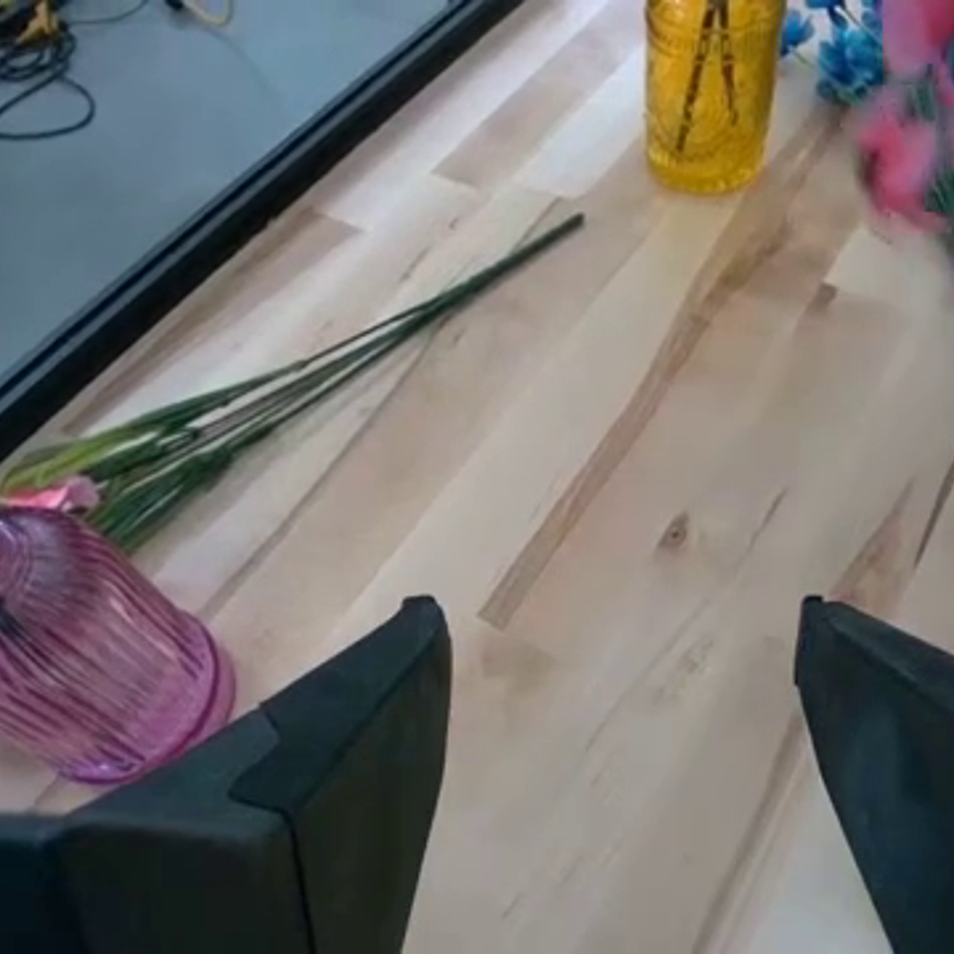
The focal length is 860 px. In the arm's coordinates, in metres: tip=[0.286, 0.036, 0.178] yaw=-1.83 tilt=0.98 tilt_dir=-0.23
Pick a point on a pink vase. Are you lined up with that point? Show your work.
Pink vase: at (80, 666)
Where the gripper would land if lowered vertically: (614, 907)
Offset right in the image ≈ -0.143 m
Offset up in the image ≈ 0.047 m
Image right, in the arm's axes = (cos(yaw), sin(yaw)) = (cos(-1.83), sin(-1.83)) = (-0.256, -0.967)
Image up, in the arm's axes = (-sin(yaw), cos(yaw)) = (0.967, -0.256)
Move = offset right × image right + offset up × image up = -0.143 × (-0.256, -0.967) + 0.047 × (0.967, -0.256) = (0.082, 0.126) m
New position = tip + move = (0.286, 0.036) + (0.082, 0.126) = (0.368, 0.162) m
Length of the move = √(0.082² + 0.126²) = 0.150 m
Lined up (within 0.02 m)? 0.150 ≥ 0.02, so no
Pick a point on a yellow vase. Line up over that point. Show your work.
Yellow vase: at (722, 78)
Where the gripper would land if lowered vertically: (614, 907)
Offset right in the image ≈ 0.065 m
Offset up in the image ≈ 0.340 m
Image right, in the arm's axes = (cos(yaw), sin(yaw)) = (cos(-1.83), sin(-1.83)) = (-0.256, -0.967)
Image up, in the arm's axes = (-sin(yaw), cos(yaw)) = (0.967, -0.256)
Move = offset right × image right + offset up × image up = 0.065 × (-0.256, -0.967) + 0.340 × (0.967, -0.256) = (0.312, -0.150) m
New position = tip + move = (0.286, 0.036) + (0.312, -0.150) = (0.598, -0.114) m
Length of the move = √(0.312² + (-0.150)²) = 0.346 m
Lined up to begin with (within 0.02 m)? 0.346 ≥ 0.02, so no
